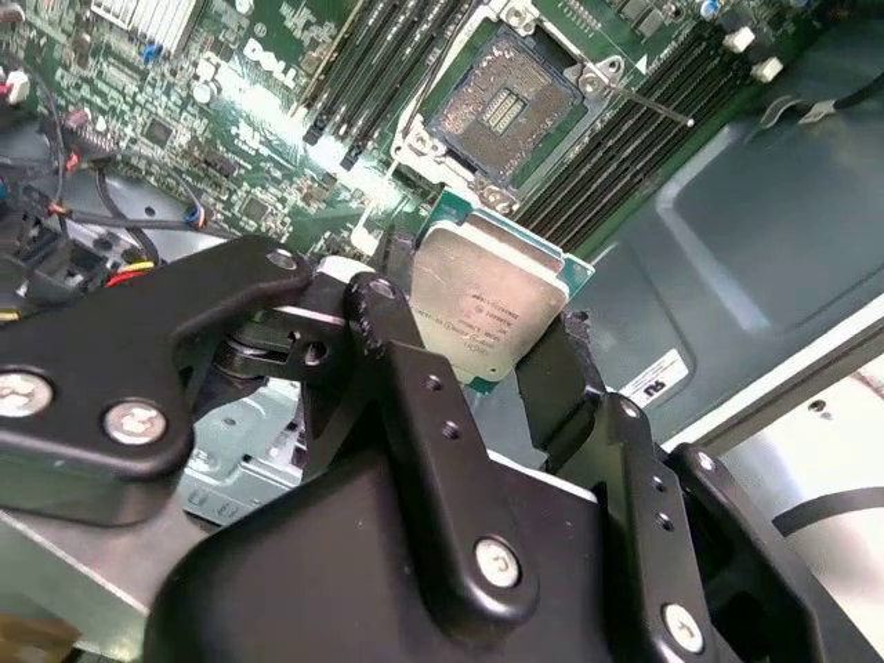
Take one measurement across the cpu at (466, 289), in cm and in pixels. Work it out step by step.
Physical span ~ 4.2 cm
Endpoints: (413, 258), (542, 333)
Span in pixels = sqrt((542 - 413)**2 + (333 - 258)**2) = 149 px
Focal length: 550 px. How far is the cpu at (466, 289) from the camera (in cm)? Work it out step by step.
Depth = focal length * physical span / span in pixels = 550 * 4.2 / 149 = 15.5 cm
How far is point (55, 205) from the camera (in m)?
0.273
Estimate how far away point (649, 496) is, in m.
0.091
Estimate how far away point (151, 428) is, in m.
0.061
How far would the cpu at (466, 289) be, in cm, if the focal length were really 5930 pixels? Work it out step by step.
Depth = focal length * physical span / span in pixels = 5930 * 4.2 / 149 = 167.2 cm
